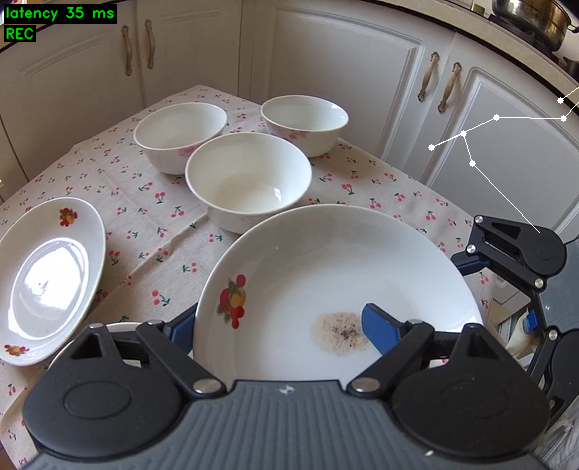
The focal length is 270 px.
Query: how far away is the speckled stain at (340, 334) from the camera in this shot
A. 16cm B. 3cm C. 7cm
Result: A.
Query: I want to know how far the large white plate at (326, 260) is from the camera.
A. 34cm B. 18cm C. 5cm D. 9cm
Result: B.
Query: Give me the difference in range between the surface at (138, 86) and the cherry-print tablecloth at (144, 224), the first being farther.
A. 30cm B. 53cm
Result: A.
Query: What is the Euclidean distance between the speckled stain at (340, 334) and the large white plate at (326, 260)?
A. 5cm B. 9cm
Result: A.
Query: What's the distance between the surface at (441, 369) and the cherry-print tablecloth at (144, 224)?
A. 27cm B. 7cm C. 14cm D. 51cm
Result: A.
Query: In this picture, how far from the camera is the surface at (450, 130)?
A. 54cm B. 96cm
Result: A.
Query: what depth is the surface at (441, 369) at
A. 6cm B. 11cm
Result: A.
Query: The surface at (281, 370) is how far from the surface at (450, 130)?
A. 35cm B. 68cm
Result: B.
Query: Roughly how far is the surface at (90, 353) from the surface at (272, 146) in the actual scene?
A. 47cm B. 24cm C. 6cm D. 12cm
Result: B.
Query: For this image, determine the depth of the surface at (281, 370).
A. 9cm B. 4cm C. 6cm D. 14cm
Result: D.
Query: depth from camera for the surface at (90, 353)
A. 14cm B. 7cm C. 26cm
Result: B.
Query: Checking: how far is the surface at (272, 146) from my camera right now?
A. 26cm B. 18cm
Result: A.
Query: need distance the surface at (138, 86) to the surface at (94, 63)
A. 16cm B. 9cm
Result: A.
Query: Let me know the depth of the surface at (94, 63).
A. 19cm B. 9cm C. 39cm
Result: C.
